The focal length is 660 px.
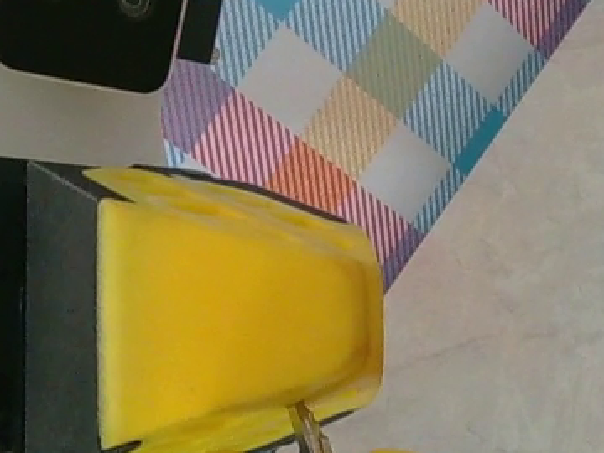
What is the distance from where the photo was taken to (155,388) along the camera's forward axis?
0.292ft

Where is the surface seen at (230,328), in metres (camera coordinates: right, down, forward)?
(-0.010, 0.014, 0.088)

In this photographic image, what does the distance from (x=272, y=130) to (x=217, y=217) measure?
2.115 ft

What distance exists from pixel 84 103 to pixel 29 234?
0.047 metres

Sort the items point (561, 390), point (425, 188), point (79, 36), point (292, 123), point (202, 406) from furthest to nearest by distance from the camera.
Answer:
point (425, 188), point (292, 123), point (561, 390), point (79, 36), point (202, 406)

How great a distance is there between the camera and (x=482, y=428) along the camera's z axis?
48.2 centimetres

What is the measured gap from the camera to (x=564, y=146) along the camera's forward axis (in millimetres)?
606

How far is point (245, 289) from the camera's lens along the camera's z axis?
8.8 centimetres

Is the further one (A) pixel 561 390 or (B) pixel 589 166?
(B) pixel 589 166

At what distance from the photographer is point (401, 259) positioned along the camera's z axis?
2.632ft

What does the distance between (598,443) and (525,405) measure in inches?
2.73

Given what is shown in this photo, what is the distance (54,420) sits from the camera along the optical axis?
10.8 cm

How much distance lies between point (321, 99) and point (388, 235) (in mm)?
181

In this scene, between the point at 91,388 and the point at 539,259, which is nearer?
the point at 91,388

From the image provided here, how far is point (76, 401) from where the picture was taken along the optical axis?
0.100m

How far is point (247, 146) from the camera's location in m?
0.729

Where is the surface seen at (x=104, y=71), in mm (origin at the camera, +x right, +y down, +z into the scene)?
(-45, -35, 149)

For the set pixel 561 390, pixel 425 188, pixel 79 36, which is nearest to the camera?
pixel 79 36

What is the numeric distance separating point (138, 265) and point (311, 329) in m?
0.025

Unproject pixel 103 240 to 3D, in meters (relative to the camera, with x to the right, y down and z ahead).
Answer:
(-0.028, 0.002, 0.093)

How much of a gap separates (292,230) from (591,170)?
1.696 feet

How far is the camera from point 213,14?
0.173 m

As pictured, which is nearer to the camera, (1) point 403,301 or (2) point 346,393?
(2) point 346,393
